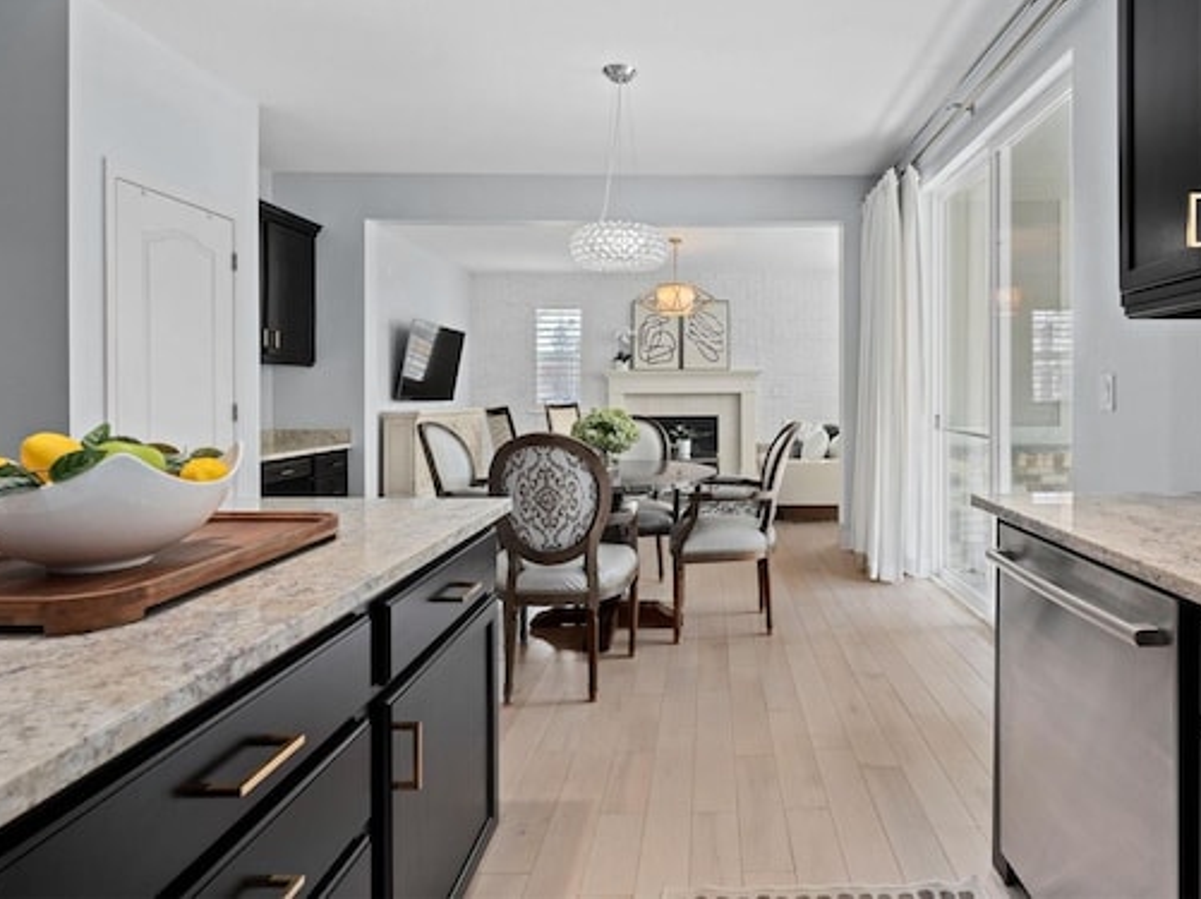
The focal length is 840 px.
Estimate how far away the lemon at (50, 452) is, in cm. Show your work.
Opposite edges: (28, 471), (68, 435)
True size ≈ 6.7 cm
Size in pixels = sqrt((68 - 28)^2 + (471 - 435)^2) = 54 px
Distance from the camera = focal length * true size / size in pixels = 840 * 6.7 / 54 = 104.2 cm
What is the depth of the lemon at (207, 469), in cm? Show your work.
Opposite edges: (180, 470), (229, 470)
True size ≈ 6.8 cm
Size in pixels = 229 - 180 = 49 px
Distance from the camera = focal length * true size / size in pixels = 840 * 6.8 / 49 = 116.6 cm
